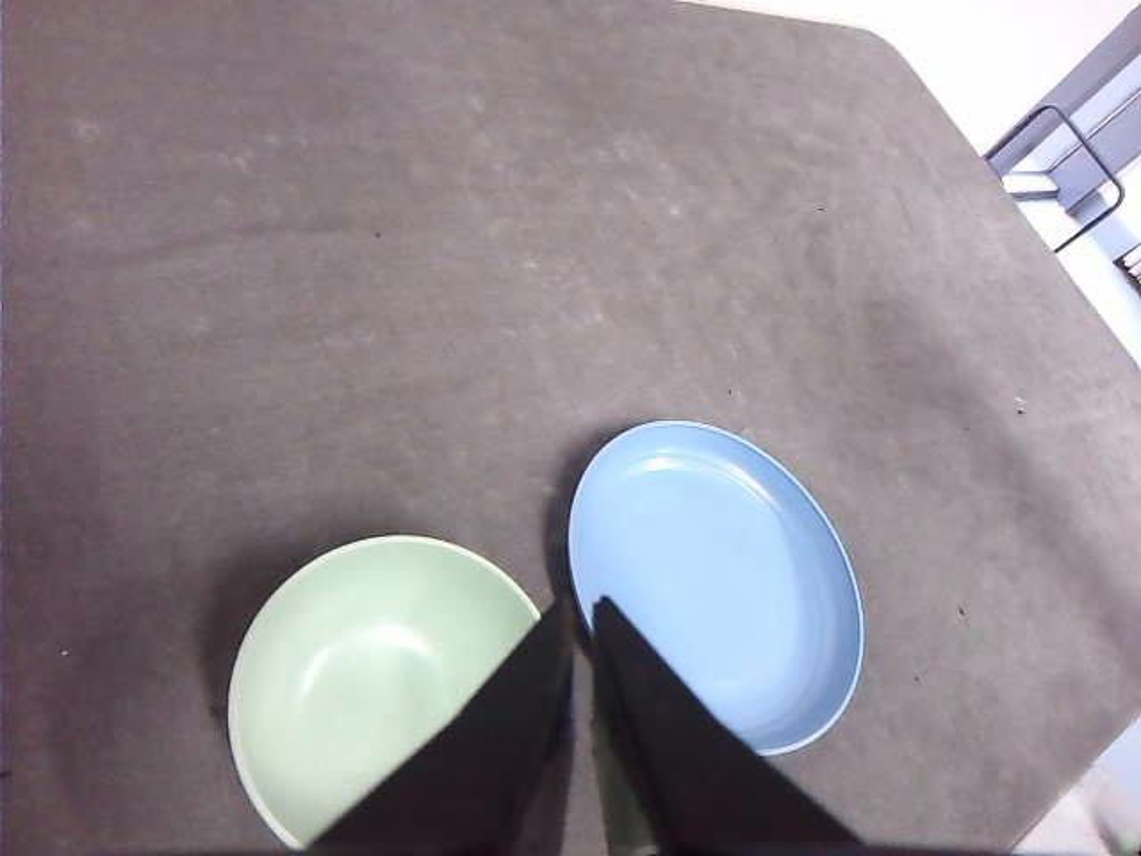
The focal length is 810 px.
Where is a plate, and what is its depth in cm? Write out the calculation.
Pixel: (696, 530)
Edges: (587, 470), (857, 674)
Span in pixels = √((857 - 587)² + (674 - 470)²) = 338 px
True span ≈ 20.0 cm
Distance from the camera = focal length · true span / span in pixels = 810 · 20.0 / 338 = 47.9 cm
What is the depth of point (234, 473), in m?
0.401
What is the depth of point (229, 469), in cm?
40.0
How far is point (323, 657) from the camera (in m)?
0.366
